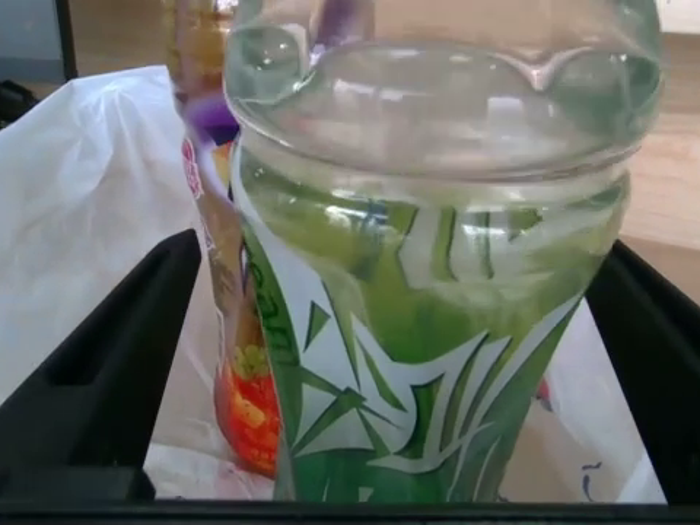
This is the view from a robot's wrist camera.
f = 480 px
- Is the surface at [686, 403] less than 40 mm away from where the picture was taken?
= nope
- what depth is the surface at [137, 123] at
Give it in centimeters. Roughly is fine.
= 21
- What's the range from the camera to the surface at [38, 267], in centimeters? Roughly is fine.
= 20
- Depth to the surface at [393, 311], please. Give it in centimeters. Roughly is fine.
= 7
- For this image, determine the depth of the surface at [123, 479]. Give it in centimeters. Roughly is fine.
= 6
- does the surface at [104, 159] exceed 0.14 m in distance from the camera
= yep
